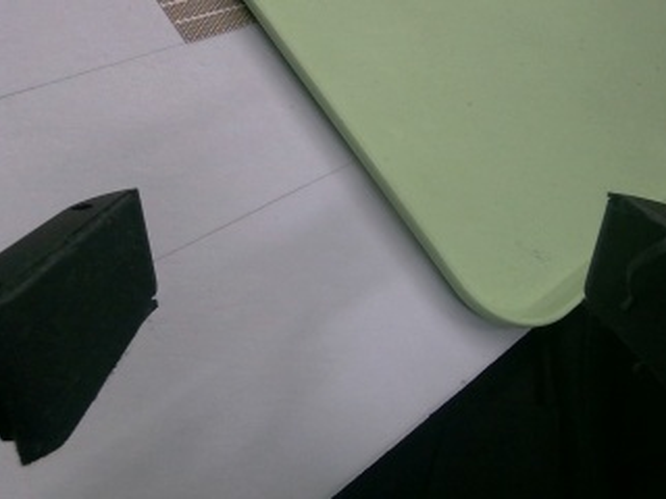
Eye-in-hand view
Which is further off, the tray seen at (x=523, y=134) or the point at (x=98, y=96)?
The tray seen at (x=523, y=134) lies farther out.

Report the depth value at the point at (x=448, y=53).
Close to 24.8cm.

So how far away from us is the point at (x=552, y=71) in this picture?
Around 26.2cm.

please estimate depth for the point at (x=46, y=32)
Maybe 19.8cm.

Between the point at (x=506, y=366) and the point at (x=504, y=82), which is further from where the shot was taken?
I'd go with the point at (x=504, y=82).

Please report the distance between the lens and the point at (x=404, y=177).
20.9cm or so.

